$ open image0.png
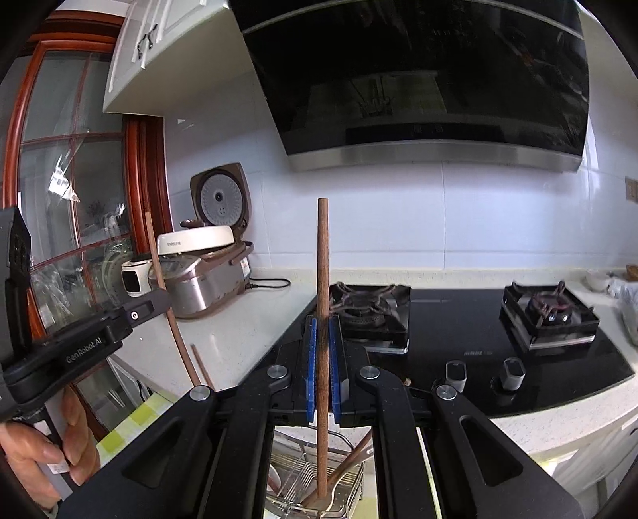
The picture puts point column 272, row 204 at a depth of 0.837 m.
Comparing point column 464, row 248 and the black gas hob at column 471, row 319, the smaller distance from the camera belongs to the black gas hob at column 471, row 319.
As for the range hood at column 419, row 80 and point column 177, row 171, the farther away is point column 177, row 171.
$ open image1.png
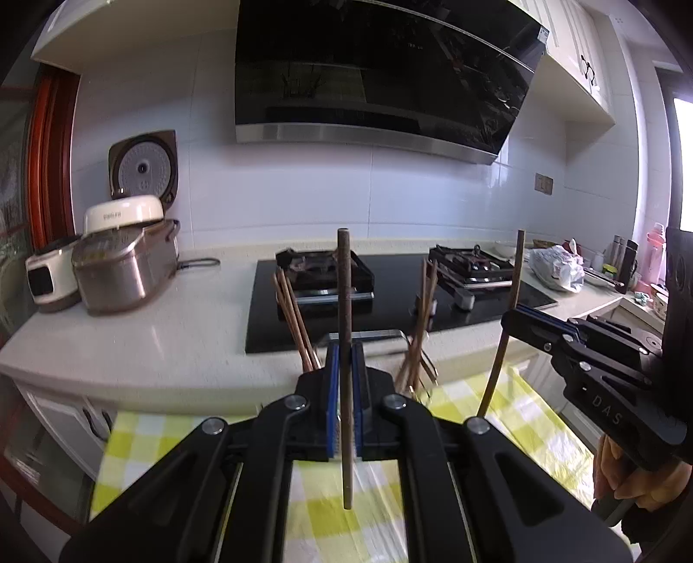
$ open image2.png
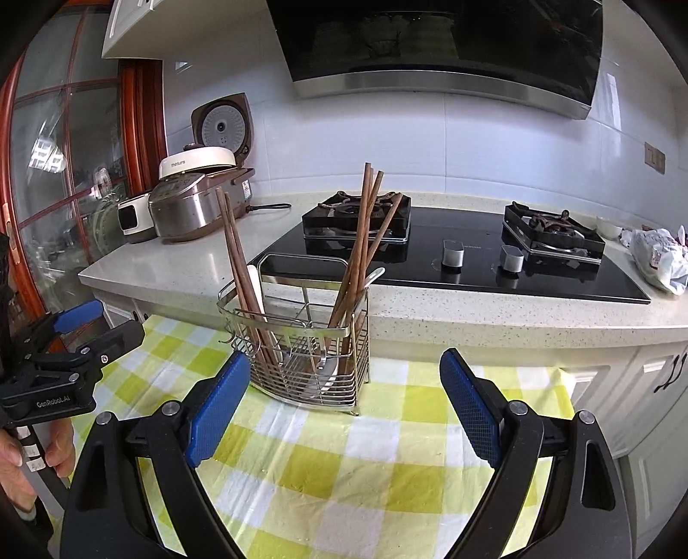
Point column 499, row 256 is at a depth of 0.423 m.
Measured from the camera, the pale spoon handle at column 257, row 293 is 0.304 m away.
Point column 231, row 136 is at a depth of 0.764 m.
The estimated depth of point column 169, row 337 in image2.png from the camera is 0.436 m.
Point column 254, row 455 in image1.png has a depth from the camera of 0.053 m.
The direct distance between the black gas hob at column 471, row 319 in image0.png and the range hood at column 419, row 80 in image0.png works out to 0.557 m.
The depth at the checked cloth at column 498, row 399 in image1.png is 0.424 m.
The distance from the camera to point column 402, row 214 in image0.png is 0.703 m.
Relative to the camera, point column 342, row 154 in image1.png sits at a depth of 0.799 m.
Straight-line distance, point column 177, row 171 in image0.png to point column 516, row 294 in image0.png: 1.328 m.
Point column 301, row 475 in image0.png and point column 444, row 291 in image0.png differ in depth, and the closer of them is point column 301, row 475 in image0.png.
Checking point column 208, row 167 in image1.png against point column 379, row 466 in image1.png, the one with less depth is point column 379, row 466 in image1.png.
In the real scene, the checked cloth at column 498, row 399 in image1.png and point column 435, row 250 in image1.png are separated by 0.489 m, point to point.
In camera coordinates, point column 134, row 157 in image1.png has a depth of 0.552 m.
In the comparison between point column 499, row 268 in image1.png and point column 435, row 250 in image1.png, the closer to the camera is point column 499, row 268 in image1.png.
